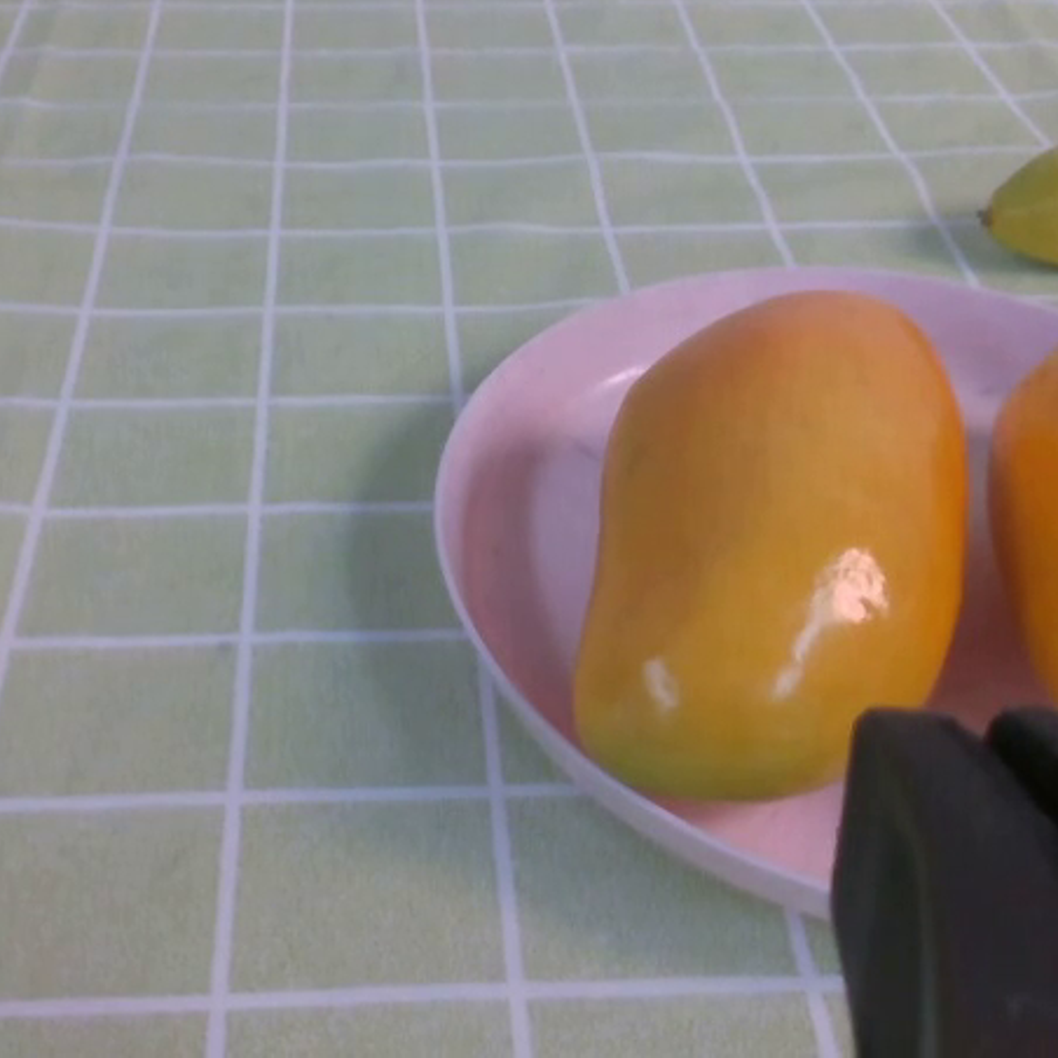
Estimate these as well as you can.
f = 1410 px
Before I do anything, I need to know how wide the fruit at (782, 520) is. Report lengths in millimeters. 63 millimeters
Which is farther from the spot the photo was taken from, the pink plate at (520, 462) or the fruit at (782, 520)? the pink plate
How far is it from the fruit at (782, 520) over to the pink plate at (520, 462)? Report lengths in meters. 0.101 meters
